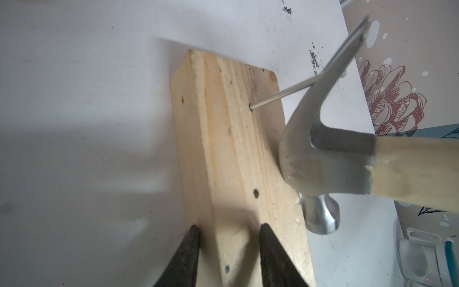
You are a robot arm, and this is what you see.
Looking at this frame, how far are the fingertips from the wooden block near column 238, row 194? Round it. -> Roughly 0.02 m
